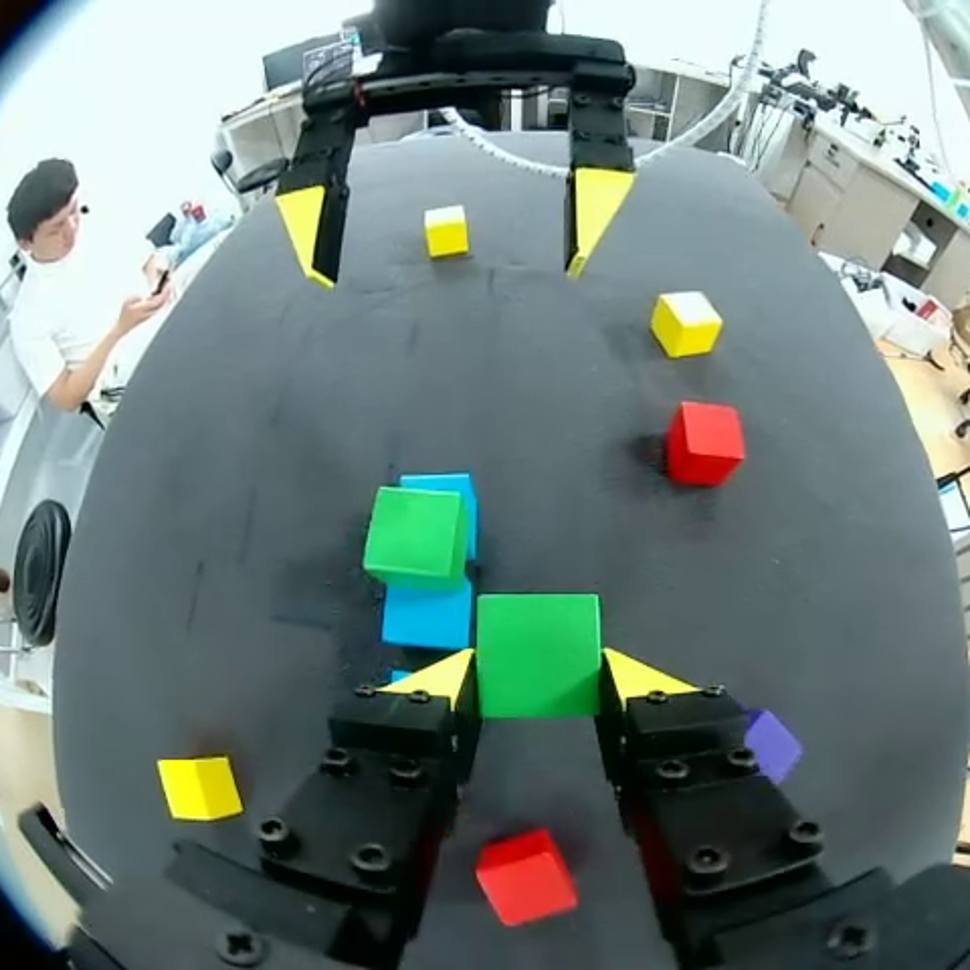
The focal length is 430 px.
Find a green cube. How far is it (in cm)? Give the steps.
Location: (538, 637)
Opposite edges: (477, 655), (601, 655)
Span in pixels = 601 - 477 = 124 px
Physical span ≈ 3.1 cm
Distance from the camera = focal length × physical span / span in pixels = 430 × 3.1 / 124 = 10.8 cm
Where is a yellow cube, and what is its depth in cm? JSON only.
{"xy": [686, 322], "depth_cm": 22.3}
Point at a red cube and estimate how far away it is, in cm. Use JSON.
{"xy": [704, 443], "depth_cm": 18.8}
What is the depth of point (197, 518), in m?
0.197
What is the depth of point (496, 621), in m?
0.106
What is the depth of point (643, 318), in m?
0.265
